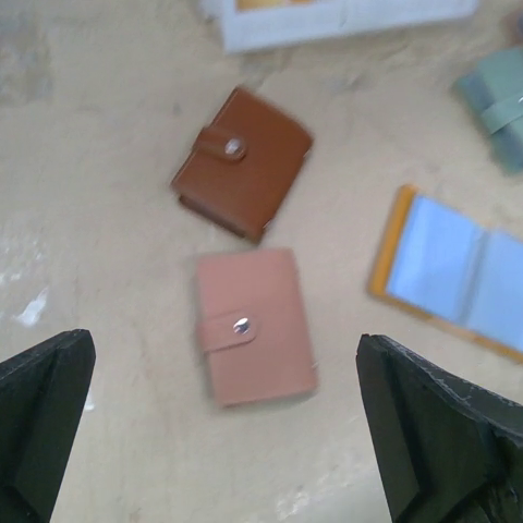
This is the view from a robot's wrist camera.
Q: the brown wallet at <236, 174> broader than 8in
A: no
Q: How far from the camera would you say the brown wallet at <236, 174> is? In inches, please.
A: 14.2
Q: Range to the pale teal wallet at <506, 92>? In inches, please.
A: 16.4
